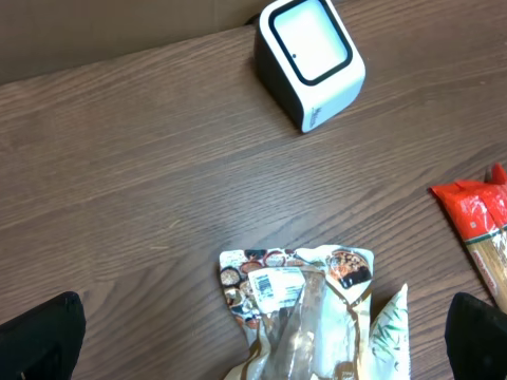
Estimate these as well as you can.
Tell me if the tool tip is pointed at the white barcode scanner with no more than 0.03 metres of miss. no
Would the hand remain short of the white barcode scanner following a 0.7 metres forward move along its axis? no
